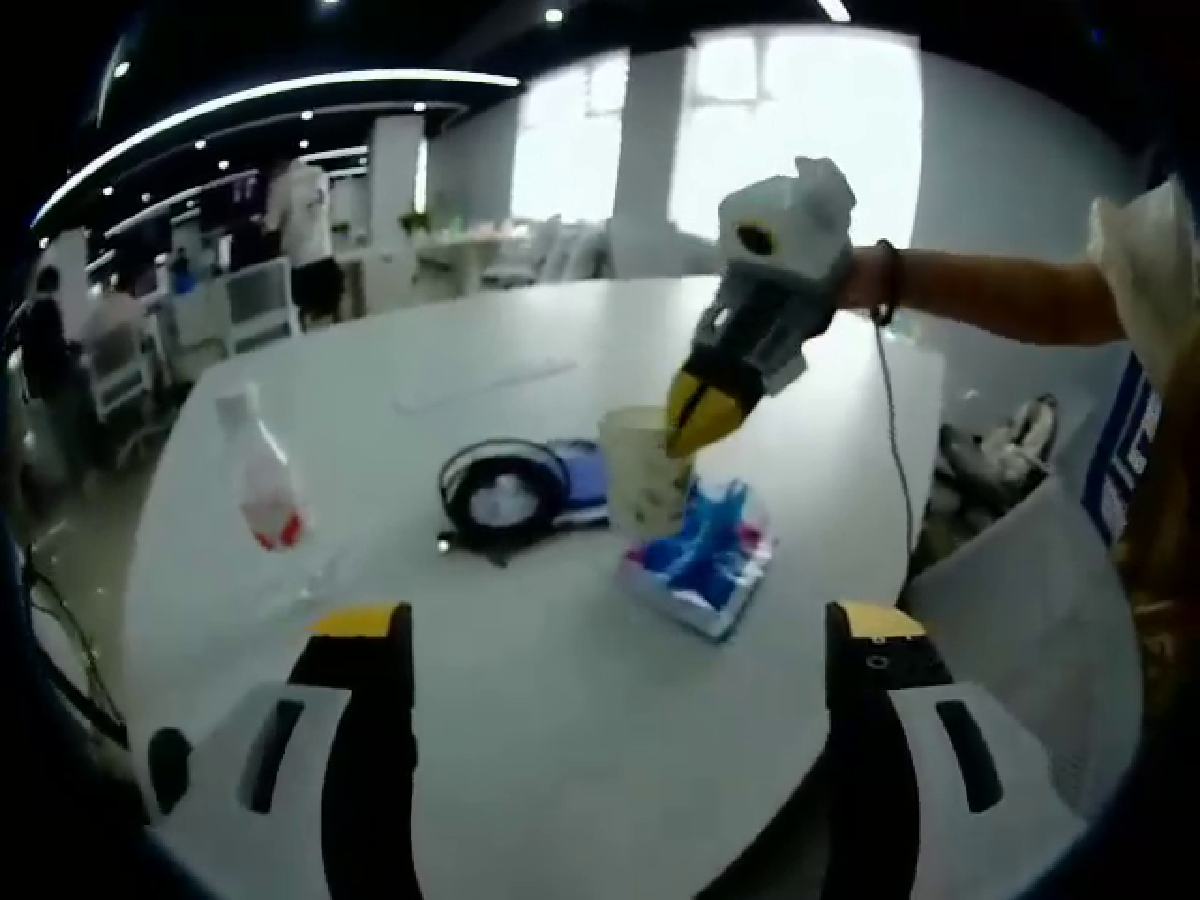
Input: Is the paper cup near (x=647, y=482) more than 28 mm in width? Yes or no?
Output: yes
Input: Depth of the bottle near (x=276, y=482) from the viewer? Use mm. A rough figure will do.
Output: 186 mm
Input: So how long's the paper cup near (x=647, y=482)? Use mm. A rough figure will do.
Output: 94 mm
